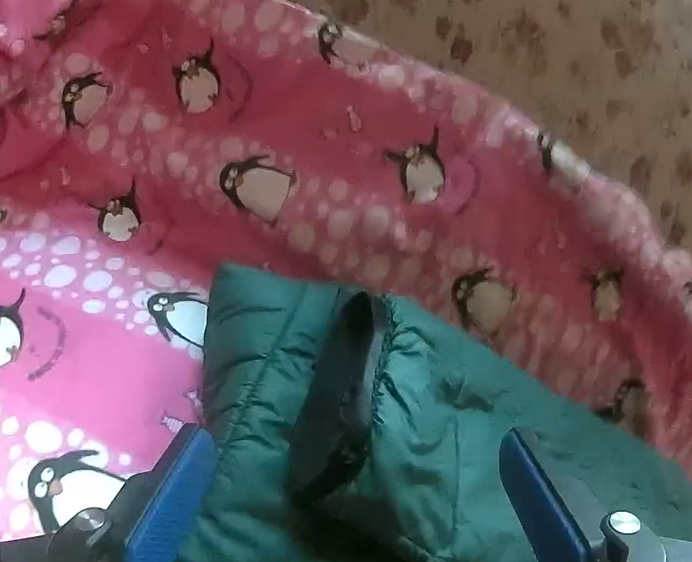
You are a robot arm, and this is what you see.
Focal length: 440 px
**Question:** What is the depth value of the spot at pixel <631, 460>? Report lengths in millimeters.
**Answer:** 245 millimeters.

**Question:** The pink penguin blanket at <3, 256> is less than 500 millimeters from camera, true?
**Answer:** yes

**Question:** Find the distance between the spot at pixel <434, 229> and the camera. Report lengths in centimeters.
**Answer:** Looks like 32.2 centimeters.

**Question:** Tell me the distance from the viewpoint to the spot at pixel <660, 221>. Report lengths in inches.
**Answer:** Approximately 13.1 inches.

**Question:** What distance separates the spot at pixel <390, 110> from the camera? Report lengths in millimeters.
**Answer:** Maybe 310 millimeters.

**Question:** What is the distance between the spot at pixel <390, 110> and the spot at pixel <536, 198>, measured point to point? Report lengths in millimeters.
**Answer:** Around 127 millimeters.

